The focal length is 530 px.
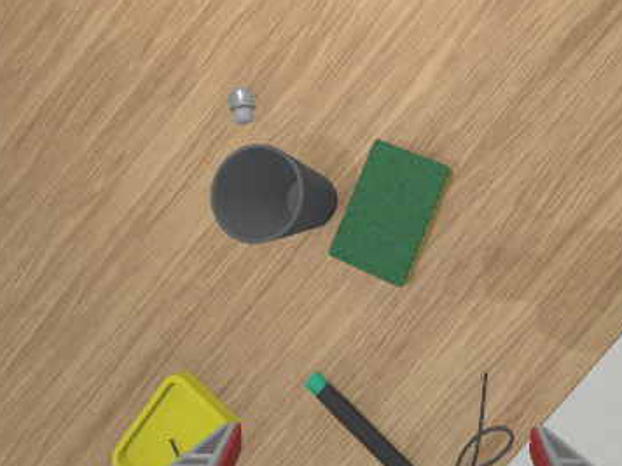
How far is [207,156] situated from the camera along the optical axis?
0.540 metres

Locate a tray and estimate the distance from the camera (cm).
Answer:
[165, 421], 55.2 cm

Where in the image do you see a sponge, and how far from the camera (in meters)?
[392,213], 0.437 meters

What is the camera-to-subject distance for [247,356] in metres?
0.524

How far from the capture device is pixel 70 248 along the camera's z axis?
1.959 ft

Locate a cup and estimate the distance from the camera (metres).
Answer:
(269,196), 0.478 metres

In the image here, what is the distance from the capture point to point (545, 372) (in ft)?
1.398

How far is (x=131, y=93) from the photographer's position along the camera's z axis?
572mm

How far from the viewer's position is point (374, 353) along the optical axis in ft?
1.573

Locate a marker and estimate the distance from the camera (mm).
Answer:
(369, 437), 466 mm

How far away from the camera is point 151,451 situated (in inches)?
21.93

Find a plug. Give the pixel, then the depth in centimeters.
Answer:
(241,103), 50.1 centimeters
